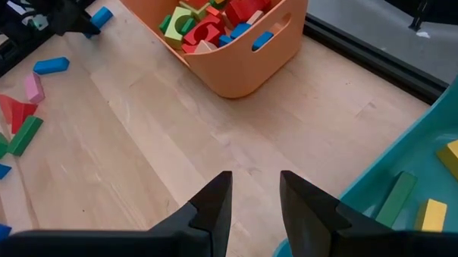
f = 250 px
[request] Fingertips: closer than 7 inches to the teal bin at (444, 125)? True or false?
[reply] false
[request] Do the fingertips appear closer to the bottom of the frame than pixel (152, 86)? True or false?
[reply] true
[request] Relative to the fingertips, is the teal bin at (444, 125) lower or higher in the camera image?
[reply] higher
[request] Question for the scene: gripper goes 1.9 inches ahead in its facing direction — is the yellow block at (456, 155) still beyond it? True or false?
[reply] true
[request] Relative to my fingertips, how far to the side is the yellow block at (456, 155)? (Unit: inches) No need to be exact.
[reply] 8 inches to the right
